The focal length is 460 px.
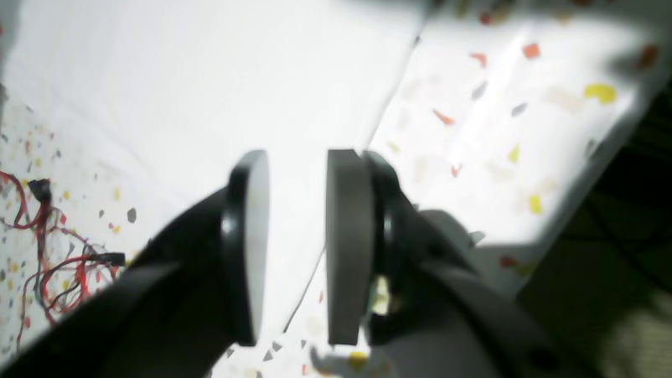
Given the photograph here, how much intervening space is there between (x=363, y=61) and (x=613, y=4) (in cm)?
11.9

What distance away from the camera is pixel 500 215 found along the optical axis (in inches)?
8.62

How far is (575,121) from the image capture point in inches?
7.99

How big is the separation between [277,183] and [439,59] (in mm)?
124

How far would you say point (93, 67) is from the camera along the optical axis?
0.422 m

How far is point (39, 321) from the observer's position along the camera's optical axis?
0.469 meters

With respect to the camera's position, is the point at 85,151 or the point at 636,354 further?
the point at 636,354

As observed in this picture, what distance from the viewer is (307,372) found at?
27.9cm

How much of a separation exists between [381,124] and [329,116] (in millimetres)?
36

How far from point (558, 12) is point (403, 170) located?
9.9 cm

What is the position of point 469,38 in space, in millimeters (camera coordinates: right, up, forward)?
(65, 73, 230)

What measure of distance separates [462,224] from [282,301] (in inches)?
5.06

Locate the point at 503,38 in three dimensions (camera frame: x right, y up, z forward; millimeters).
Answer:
(78, 70, 222)

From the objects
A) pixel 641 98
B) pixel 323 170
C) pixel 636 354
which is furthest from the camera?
pixel 636 354

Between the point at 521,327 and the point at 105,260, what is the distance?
419 mm

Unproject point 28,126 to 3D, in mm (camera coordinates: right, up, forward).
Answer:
(-344, 69, 492)

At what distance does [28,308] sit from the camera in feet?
1.580

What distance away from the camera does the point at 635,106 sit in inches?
7.58

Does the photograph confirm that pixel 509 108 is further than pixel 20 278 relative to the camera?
No

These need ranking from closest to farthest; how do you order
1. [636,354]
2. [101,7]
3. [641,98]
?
[641,98]
[101,7]
[636,354]

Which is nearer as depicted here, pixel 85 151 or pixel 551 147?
pixel 551 147

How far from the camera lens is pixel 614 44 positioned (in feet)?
0.643

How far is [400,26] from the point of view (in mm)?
251
